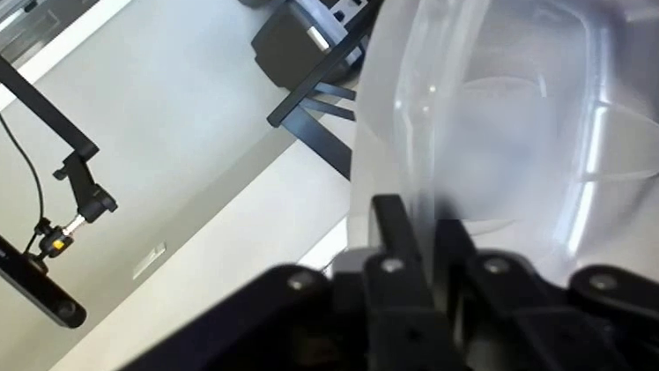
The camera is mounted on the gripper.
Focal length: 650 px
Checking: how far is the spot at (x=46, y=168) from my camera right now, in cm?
Depth: 203.6 centimeters.

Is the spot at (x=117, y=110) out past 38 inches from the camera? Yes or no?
yes

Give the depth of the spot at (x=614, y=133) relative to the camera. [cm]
That's 21.0 centimeters.

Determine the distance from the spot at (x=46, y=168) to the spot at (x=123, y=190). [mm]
Looks like 251 millimeters.

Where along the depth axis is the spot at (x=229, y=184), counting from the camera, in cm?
Looks like 222.0 centimeters.

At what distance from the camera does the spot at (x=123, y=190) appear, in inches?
The depth is 83.4 inches.

